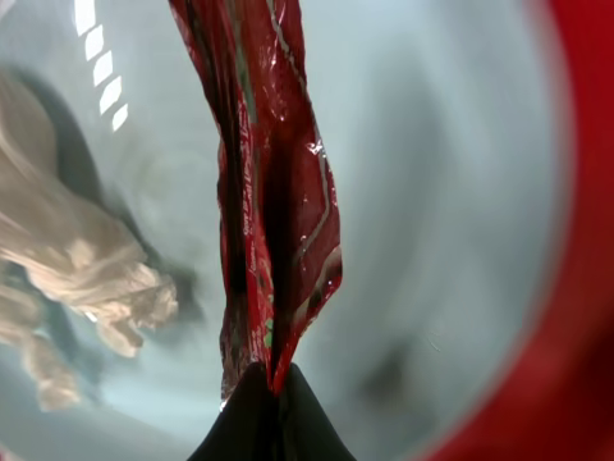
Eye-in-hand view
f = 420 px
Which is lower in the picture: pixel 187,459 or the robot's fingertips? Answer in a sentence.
In the picture, pixel 187,459 appears lower than the robot's fingertips.
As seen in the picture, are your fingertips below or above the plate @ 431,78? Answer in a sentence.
The fingertips appear below the plate @ 431,78 in the picture.
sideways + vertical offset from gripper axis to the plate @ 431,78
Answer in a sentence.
Go 38 mm to the right and 63 mm up.
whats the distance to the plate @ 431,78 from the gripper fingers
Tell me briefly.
81 mm from the fingertips.
